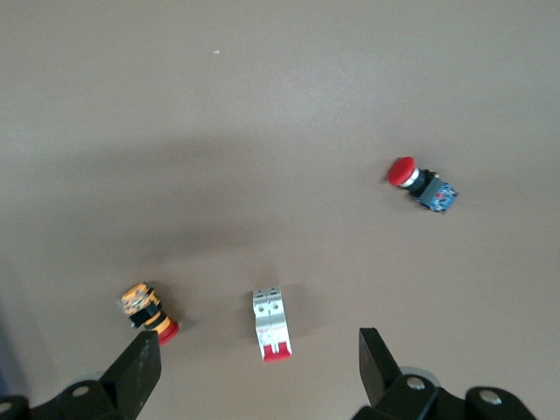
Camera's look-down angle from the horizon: 75°
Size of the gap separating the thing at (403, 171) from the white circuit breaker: 18.6 centimeters
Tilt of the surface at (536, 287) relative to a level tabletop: 0°
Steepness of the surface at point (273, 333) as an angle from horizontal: 9°
